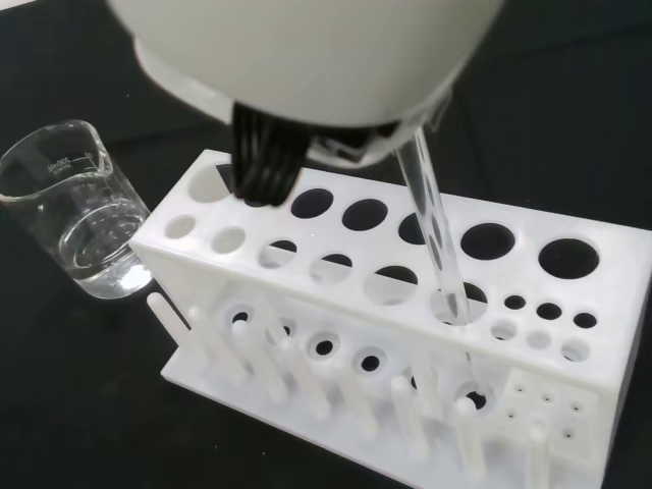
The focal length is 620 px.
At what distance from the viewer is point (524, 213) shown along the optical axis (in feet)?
0.86

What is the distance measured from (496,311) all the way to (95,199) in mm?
243

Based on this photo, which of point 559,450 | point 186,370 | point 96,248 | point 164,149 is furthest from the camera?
point 164,149

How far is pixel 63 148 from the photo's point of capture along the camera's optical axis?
395 millimetres

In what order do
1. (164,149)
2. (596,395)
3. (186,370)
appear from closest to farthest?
(596,395) → (186,370) → (164,149)

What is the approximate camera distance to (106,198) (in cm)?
36.9

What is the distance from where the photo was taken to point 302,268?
0.27 metres

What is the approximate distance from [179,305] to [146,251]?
1.99 inches

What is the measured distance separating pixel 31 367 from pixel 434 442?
257 millimetres

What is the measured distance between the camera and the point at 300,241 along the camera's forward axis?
282 mm

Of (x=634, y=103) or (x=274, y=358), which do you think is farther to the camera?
(x=634, y=103)

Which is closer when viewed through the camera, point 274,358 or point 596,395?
point 596,395

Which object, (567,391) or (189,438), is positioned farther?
(189,438)

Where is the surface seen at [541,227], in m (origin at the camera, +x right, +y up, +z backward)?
(0.087, 0.007, -0.255)

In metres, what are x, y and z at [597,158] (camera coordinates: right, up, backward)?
(0.168, 0.055, -0.393)

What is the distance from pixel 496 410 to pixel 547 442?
0.225ft

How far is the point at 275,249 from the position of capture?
29.9cm

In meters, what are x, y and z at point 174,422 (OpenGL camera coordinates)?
(-0.084, -0.097, -0.343)

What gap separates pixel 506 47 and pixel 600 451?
1.112 feet

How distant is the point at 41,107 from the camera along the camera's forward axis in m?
0.60

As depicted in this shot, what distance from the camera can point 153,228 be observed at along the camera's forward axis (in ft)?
1.03

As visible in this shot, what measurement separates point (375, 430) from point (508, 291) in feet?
0.35

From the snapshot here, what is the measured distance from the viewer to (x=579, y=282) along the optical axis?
0.768 feet
